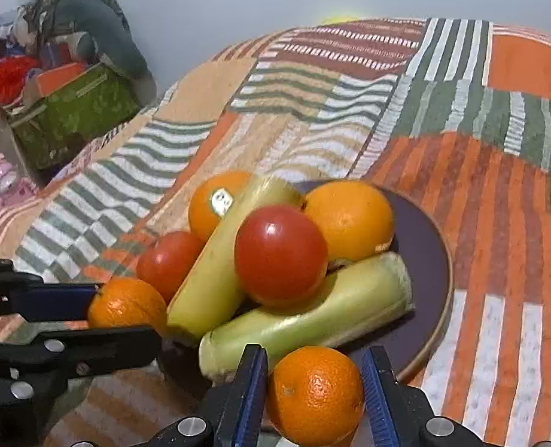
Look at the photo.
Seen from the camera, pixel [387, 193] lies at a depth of 10 inches.
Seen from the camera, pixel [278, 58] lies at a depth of 19 inches.
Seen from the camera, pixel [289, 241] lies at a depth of 6 inches.
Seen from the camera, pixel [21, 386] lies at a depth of 3 inches.
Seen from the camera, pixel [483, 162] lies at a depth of 12 inches.
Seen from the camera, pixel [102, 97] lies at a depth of 56 inches.
